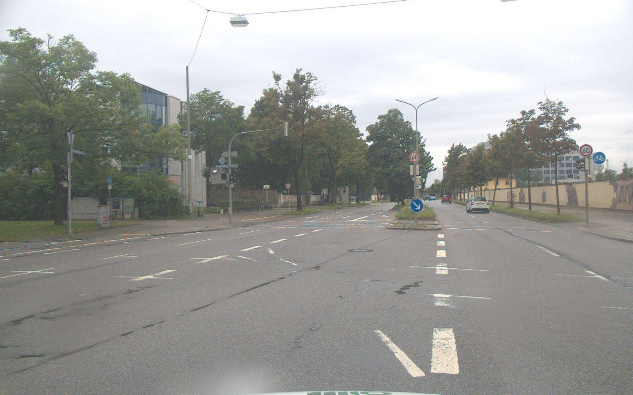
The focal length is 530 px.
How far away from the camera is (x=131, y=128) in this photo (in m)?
28.5

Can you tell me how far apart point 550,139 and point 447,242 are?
54.4ft

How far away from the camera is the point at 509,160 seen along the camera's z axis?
47173mm

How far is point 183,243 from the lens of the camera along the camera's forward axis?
20.3 meters

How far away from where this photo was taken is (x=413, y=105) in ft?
167

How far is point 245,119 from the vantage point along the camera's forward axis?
2330 inches

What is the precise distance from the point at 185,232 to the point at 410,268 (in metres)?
18.6

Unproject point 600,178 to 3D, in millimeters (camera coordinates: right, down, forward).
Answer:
(22160, -1221, 42299)

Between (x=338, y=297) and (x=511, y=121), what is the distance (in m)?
35.3

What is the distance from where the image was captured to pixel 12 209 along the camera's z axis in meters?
40.7

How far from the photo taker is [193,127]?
162 feet

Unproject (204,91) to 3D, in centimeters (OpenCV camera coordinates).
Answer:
(-1140, -958, 5174)

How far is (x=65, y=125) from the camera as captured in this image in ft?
101

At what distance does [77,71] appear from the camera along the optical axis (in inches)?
1100

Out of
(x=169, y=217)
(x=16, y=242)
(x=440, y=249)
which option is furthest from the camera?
(x=169, y=217)

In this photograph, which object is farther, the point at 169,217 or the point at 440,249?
the point at 169,217

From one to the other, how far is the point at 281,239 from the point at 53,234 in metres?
14.3

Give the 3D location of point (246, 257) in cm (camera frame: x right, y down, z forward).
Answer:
(-198, 160, 1408)

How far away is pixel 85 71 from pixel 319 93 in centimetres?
2747

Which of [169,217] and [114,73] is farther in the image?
[169,217]

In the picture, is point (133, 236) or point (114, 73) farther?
point (114, 73)

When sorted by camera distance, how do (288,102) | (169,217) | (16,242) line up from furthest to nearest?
(288,102)
(169,217)
(16,242)

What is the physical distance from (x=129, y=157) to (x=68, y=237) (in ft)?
35.4
